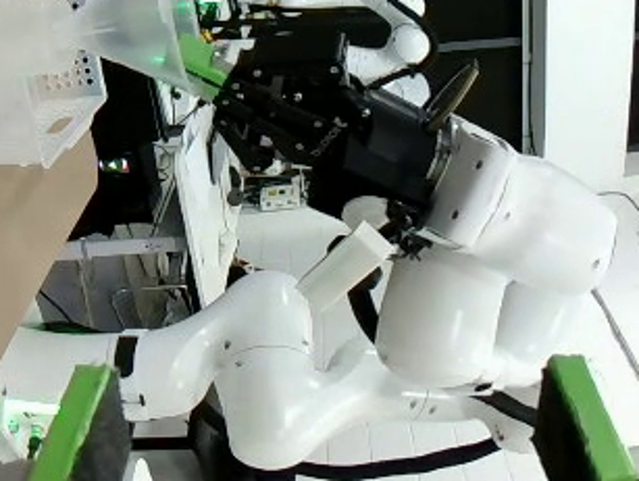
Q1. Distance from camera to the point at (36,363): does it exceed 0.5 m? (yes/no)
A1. Yes.

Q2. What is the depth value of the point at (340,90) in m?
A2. 0.453

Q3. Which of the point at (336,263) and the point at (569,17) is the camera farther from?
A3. point at (569,17)

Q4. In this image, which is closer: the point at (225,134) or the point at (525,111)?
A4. point at (225,134)

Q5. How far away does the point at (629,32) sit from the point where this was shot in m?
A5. 4.582

